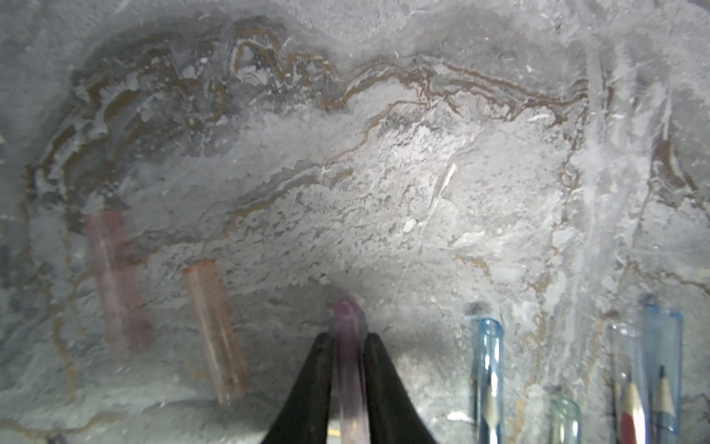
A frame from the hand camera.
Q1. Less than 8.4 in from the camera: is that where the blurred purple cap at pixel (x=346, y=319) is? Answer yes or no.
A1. yes

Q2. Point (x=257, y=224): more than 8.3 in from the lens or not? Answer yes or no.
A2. no

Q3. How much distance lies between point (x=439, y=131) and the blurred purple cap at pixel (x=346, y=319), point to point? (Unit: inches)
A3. around 3.1 in

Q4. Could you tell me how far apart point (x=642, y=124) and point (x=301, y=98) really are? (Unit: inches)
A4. around 5.8 in

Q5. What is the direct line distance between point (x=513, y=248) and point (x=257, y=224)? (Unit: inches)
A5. around 4.1 in

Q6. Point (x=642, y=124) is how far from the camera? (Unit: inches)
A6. around 4.3 in

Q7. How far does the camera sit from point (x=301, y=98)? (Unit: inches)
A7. around 3.7 in

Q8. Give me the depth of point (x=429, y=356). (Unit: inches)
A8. around 3.9 in

